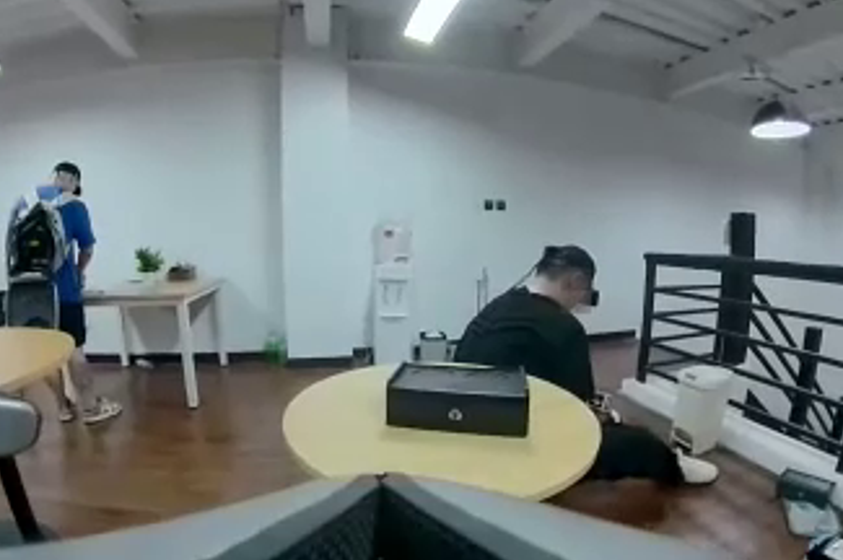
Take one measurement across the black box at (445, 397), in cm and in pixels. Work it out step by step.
Physical size ≈ 23.1 cm
Edge pixels: (388, 393), (527, 405)
Size in pixels = √((527 − 388)² + (405 − 393)²) = 140 px
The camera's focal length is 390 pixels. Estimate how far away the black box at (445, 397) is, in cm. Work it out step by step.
Depth = focal length × physical size ÷ size in pixels = 390 × 23.1 ÷ 140 = 64.3 cm
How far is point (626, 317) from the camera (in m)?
3.553
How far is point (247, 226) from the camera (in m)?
3.159
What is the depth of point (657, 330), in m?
3.221
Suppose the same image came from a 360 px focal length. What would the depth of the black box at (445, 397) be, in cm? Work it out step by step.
Depth = focal length × physical size ÷ size in pixels = 360 × 23.1 ÷ 140 = 59.4 cm
